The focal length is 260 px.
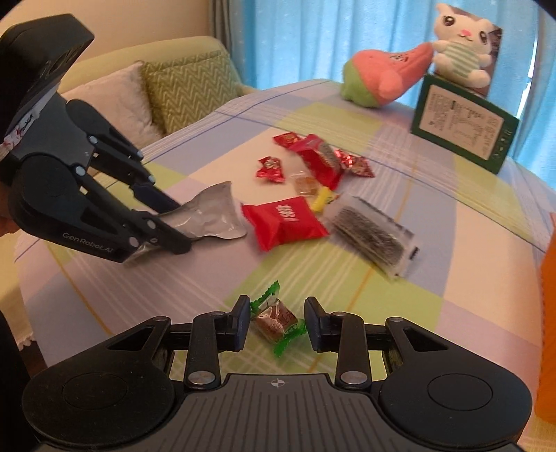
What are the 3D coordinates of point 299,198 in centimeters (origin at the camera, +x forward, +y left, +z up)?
(23.6, -2.1, 3.9)

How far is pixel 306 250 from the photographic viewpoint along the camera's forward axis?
0.221 metres

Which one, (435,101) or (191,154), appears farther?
(435,101)

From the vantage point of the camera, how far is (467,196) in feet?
0.964

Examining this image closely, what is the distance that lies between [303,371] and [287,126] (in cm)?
35.7

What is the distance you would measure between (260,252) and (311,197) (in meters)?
0.089

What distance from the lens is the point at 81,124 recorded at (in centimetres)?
13.8

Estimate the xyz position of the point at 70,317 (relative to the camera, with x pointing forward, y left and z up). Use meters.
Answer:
(0.161, 0.171, -0.064)

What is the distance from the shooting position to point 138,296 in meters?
0.181

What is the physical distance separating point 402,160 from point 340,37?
0.738 metres

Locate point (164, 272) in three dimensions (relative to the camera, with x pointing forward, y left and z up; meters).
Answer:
(0.199, 0.090, -0.025)

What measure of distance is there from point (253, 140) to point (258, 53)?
110.7 cm

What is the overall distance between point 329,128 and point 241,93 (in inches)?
36.14

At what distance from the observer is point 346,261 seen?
0.214 meters

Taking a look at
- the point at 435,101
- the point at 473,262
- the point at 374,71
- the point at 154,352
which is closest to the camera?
the point at 154,352

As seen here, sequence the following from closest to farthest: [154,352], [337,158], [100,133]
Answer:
[154,352]
[100,133]
[337,158]

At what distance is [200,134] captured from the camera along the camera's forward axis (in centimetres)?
36.6

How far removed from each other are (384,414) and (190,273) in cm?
18.0

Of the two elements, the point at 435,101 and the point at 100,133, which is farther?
the point at 435,101

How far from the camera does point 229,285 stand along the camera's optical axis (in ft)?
0.637

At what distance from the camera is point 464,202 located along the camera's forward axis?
0.286 metres

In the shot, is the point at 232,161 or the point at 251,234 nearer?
the point at 251,234

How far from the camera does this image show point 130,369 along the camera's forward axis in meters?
0.055
